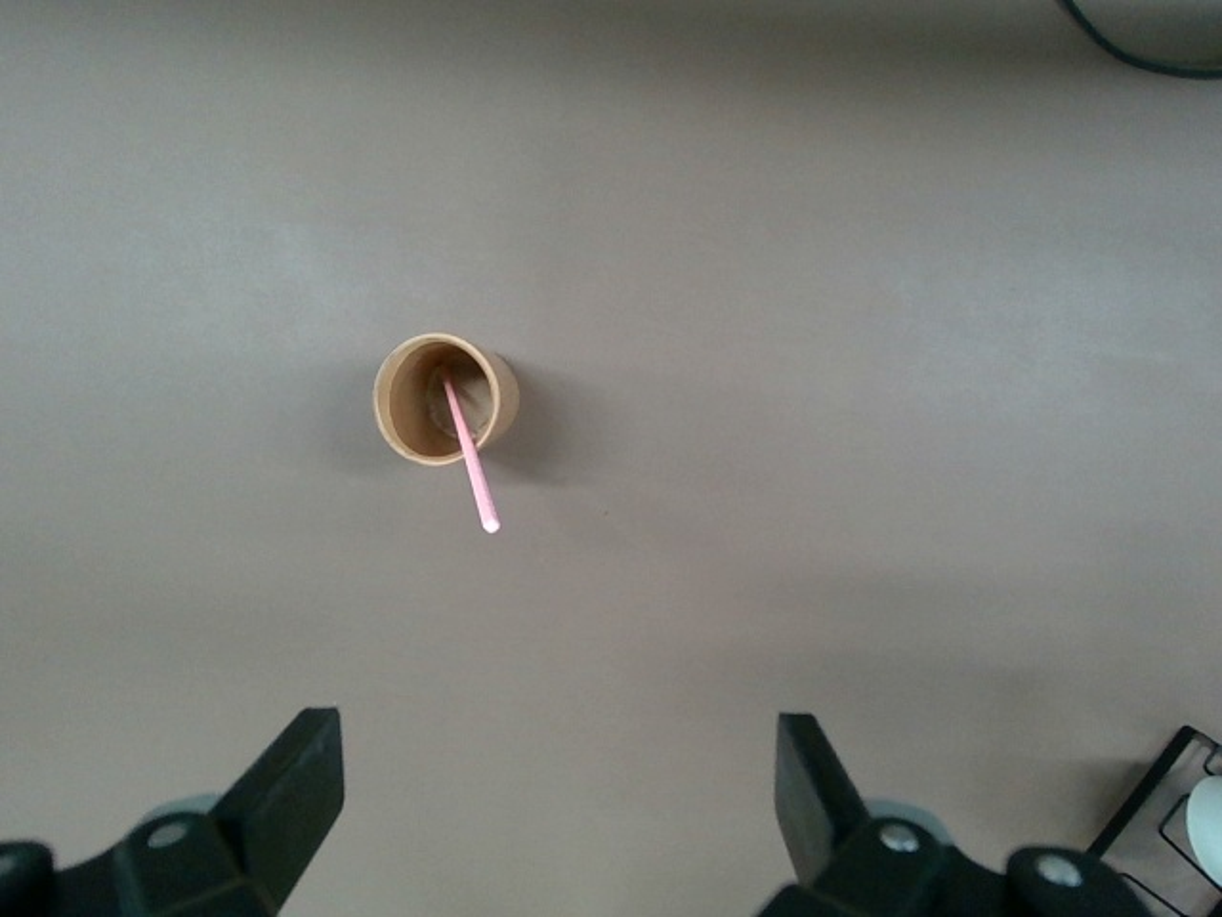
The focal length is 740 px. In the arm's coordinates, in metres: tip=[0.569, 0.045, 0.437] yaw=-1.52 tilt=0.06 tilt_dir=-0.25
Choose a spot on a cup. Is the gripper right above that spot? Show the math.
Cup: at (409, 392)
Where the gripper would land: (588, 503)
Gap right in the picture ≈ -0.124 m
Gap up in the picture ≈ 0.087 m
Picture right, in the arm's axes = (cos(yaw), sin(yaw)) = (cos(-1.52), sin(-1.52)) = (0.051, -0.999)
Picture up, in the arm's axes = (-sin(yaw), cos(yaw)) = (0.999, 0.051)
Move = gap right × picture right + gap up × picture up = -0.124 × (0.051, -0.999) + 0.087 × (0.999, 0.051) = (0.081, 0.128) m
Target = tip + move = (0.569, 0.045) + (0.081, 0.128) = (0.650, 0.173) m
Length of the move = √(0.081² + 0.128²) = 0.151 m
Lined up (within 0.02 m)? 0.151 ≥ 0.02, so no
